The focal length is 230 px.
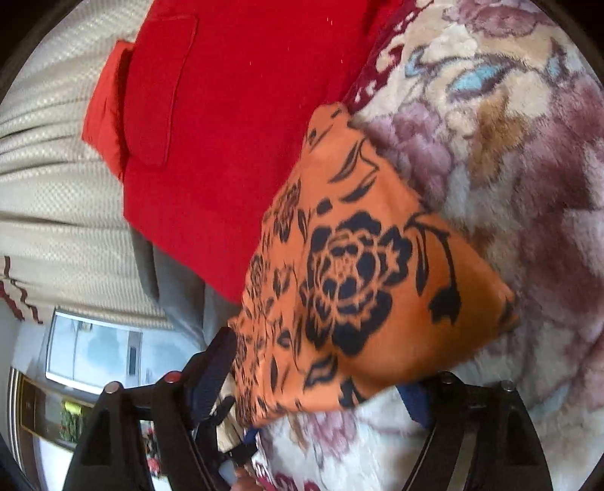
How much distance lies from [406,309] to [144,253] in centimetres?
89.5

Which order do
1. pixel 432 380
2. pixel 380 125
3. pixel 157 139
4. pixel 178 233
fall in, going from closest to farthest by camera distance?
pixel 432 380
pixel 380 125
pixel 157 139
pixel 178 233

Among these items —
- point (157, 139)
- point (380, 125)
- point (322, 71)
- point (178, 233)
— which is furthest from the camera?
point (178, 233)

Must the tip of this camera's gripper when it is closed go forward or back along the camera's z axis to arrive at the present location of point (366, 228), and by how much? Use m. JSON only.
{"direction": "back", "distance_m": 0.031}

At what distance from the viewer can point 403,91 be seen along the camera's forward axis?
130mm

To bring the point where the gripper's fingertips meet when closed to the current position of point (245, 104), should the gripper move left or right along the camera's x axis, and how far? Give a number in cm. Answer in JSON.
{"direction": "left", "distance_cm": 9.6}

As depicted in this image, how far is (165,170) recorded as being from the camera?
438 mm

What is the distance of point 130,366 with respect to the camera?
0.962 meters

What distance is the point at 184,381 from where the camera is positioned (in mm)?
69

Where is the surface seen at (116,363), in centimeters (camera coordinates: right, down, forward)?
(-109.1, 58.1, 92.9)

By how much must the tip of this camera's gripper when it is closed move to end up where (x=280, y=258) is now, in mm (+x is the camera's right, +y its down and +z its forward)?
(-22, -41, 74)

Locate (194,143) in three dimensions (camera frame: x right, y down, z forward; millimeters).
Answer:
(-217, -237, 377)

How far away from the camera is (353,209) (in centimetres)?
10.8

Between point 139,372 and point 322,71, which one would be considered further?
point 139,372

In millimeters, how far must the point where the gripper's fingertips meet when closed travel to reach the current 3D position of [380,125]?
165

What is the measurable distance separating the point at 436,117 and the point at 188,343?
1435 millimetres

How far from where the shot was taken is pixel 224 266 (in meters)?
0.501

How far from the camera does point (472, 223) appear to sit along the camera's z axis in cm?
8.6

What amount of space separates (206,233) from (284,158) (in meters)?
0.254

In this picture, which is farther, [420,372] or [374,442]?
[374,442]

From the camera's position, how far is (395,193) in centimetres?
8.8

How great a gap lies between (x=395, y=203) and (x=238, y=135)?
0.350 m

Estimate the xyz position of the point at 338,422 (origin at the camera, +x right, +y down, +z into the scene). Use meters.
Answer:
(0.025, 0.115, 0.139)

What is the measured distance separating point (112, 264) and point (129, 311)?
0.391 metres

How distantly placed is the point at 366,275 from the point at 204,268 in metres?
0.511

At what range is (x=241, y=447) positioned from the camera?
0.267 m

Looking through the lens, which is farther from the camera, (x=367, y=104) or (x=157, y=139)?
(x=157, y=139)
